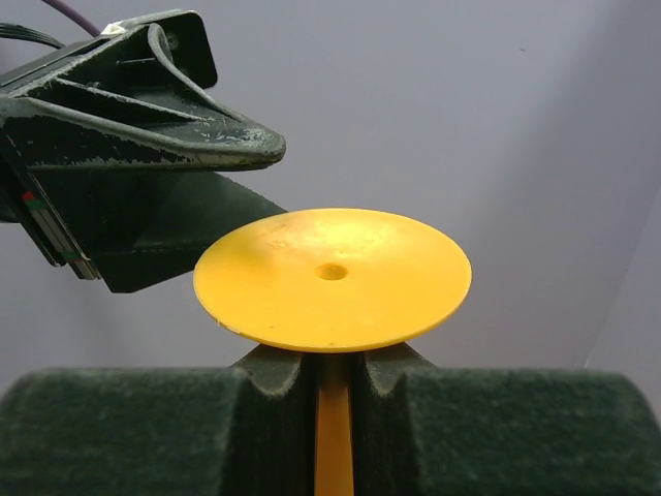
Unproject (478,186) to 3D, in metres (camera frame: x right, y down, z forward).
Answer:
(0.204, -0.097, 0.585)

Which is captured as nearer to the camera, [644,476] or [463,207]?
[644,476]

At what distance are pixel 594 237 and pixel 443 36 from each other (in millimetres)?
402

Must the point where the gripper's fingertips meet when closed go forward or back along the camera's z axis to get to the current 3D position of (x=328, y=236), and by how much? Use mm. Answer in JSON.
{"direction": "back", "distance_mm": 33}

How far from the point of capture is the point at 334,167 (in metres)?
0.539

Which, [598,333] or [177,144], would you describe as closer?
[177,144]

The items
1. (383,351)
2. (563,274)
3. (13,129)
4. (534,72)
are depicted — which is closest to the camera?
(383,351)

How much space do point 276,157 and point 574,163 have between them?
2.009ft

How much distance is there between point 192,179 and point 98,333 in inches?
18.71

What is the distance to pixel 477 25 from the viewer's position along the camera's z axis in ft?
1.656

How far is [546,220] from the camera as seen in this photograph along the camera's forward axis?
0.623m

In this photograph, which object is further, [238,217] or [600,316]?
[600,316]

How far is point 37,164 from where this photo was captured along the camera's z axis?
0.400ft

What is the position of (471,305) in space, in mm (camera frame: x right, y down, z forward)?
(217, 84, 657)

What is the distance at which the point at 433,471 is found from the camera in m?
0.030

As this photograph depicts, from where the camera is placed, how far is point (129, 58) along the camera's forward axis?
162mm

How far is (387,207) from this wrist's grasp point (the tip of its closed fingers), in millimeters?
436

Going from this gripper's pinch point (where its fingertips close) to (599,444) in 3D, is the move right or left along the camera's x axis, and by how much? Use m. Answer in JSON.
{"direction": "right", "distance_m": 0.021}

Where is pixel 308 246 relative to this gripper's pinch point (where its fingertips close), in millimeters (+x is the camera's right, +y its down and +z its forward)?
(-7, -18, -38)

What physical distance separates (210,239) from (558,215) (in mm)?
619

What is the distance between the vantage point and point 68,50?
0.521 feet

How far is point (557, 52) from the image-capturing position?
0.531m

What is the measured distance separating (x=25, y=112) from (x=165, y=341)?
19.79 inches

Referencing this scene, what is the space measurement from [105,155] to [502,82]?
21.45 inches

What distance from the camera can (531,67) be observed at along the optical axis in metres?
0.534

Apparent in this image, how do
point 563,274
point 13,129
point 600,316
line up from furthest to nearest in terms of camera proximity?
point 600,316
point 563,274
point 13,129

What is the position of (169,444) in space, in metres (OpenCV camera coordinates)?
(-0.013, 0.015, 0.031)
